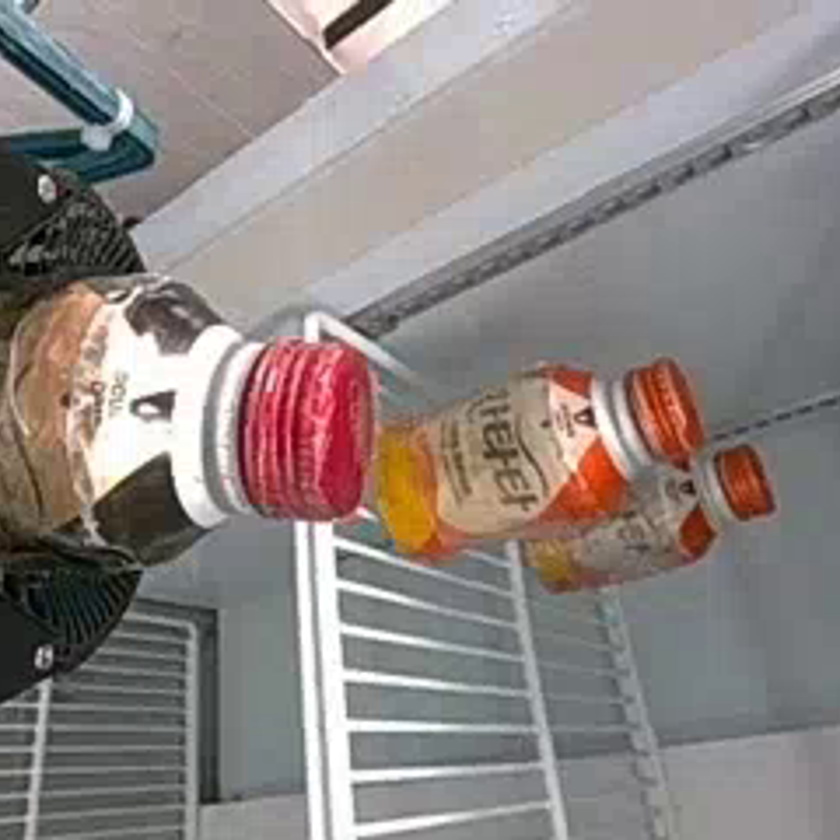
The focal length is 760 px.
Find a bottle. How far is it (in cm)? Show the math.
Position in the image: (516, 463)
Edge pixels: (379, 508), (695, 403)
Size in pixels = √((695 − 379)² + (508 − 403)²) = 333 px
Real size ≈ 13.1 cm
Distance = focal length × real size / size in pixels = 760 × 13.1 / 333 = 29.9 cm
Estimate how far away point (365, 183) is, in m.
0.291
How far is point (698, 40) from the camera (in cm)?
24.6
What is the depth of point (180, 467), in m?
0.148
